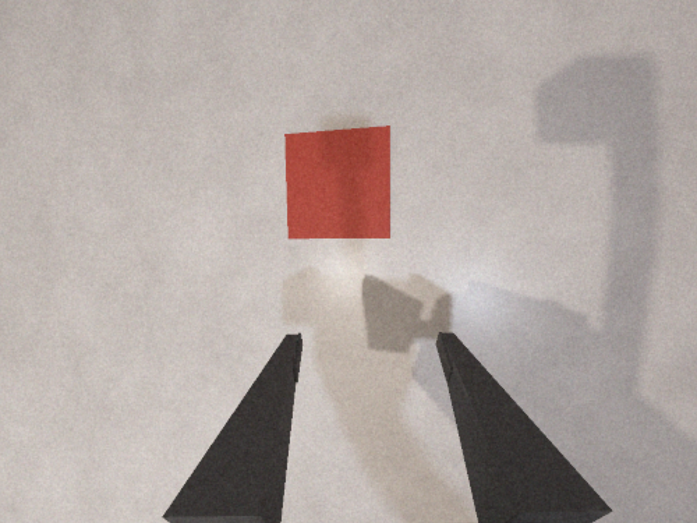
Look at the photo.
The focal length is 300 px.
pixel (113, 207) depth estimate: 24.6 centimeters
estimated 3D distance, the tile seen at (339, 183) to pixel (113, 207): 18.9 centimeters
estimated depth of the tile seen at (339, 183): 20.3 centimeters
